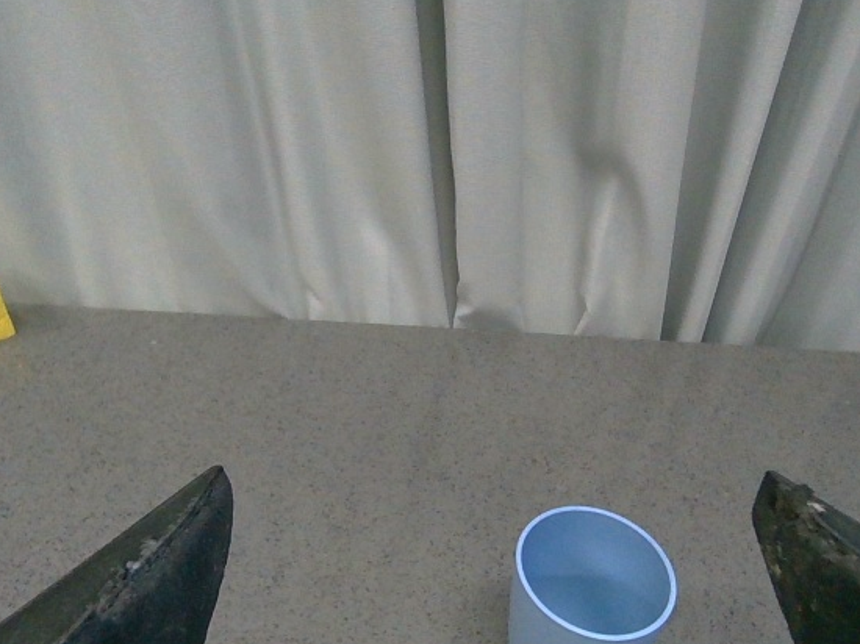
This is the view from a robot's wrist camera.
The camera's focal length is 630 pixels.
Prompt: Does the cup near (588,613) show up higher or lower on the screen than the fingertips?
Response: lower

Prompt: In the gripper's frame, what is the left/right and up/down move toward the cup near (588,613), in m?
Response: right 0.08; down 0.23

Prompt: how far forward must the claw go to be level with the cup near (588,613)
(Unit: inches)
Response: 7

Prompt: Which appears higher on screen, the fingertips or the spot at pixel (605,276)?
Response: the spot at pixel (605,276)

